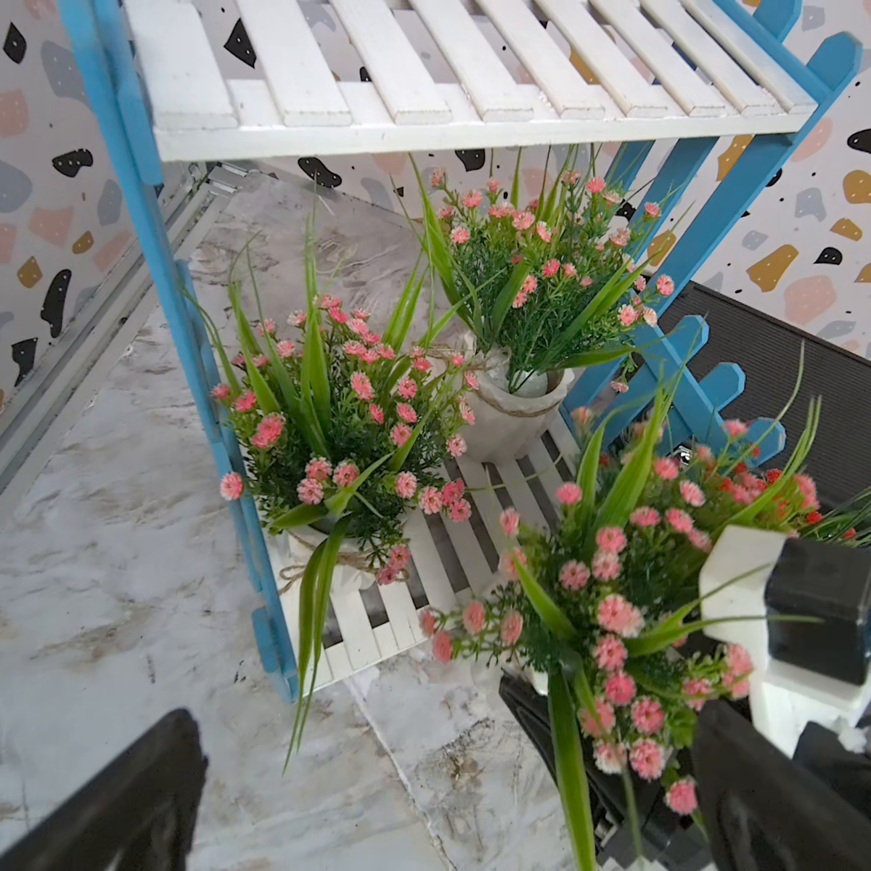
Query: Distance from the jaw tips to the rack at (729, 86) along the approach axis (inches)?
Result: It's 7.1 inches.
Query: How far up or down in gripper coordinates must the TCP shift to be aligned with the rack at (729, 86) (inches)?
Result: The gripper should go 4.8 inches up.
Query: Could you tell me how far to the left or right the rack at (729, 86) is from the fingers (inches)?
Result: 4.6 inches to the right, more or less.
